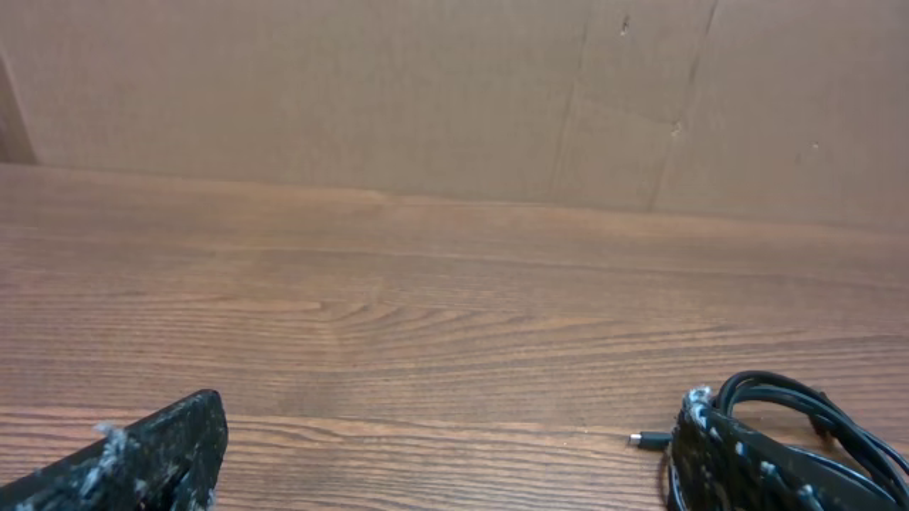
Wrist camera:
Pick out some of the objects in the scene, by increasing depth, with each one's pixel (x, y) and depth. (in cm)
- brown cardboard panel: [639, 58], 55.2 cm
- brown cardboard panel: [445, 97], 56.8 cm
- brown cardboard panel: [800, 110], 58.7 cm

